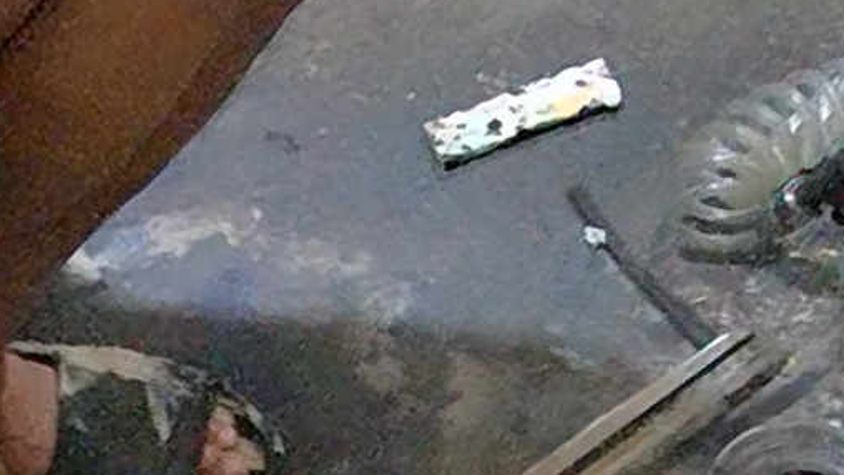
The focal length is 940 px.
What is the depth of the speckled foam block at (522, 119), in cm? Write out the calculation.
Edges: (429, 145), (616, 79)
True size ≈ 13.3 cm
Apparent size = √((616 − 429)² + (145 − 79)²) = 198 px
Depth = focal length × true size / apparent size = 940 × 13.3 / 198 = 63.1 cm
